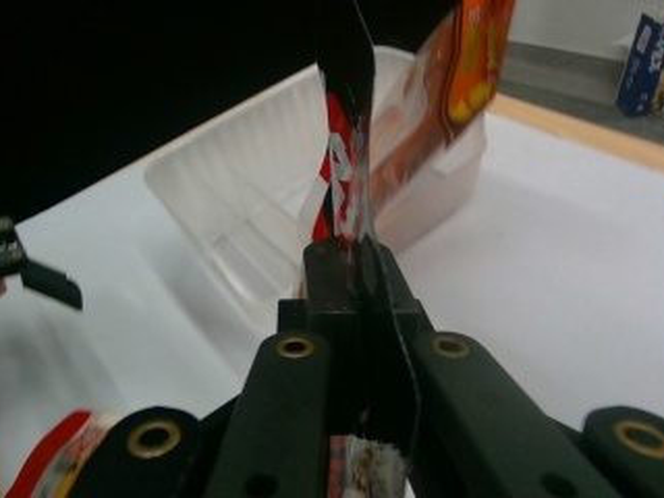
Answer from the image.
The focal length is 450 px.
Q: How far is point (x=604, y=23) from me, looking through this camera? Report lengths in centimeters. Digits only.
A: 147.8
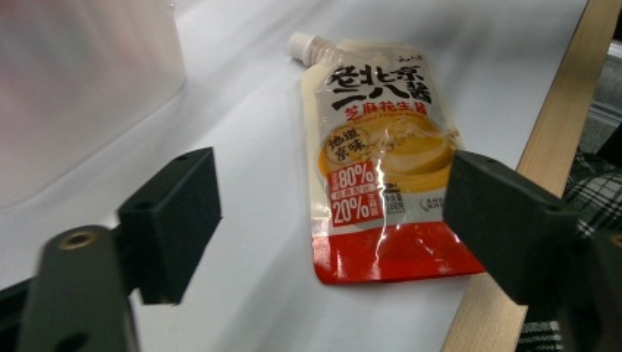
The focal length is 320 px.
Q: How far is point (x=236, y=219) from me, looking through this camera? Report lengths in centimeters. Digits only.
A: 15.7
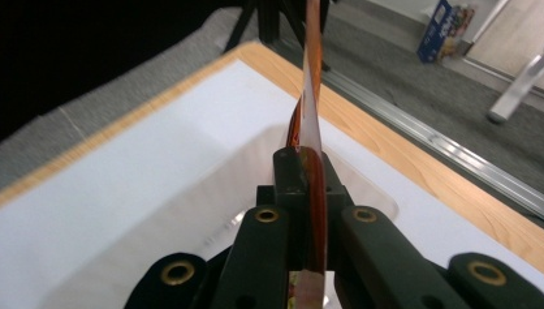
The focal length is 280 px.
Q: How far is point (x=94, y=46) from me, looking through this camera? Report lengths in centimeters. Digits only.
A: 97.2
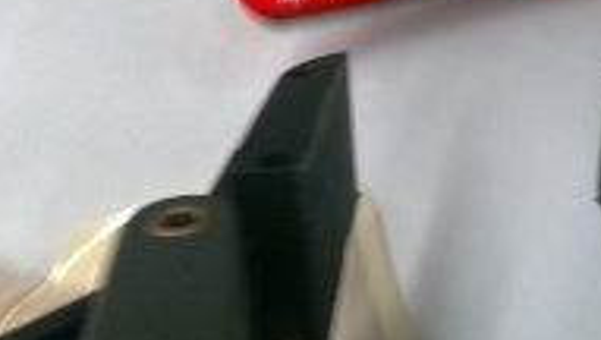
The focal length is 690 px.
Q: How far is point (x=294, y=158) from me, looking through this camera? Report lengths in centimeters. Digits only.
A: 8.4
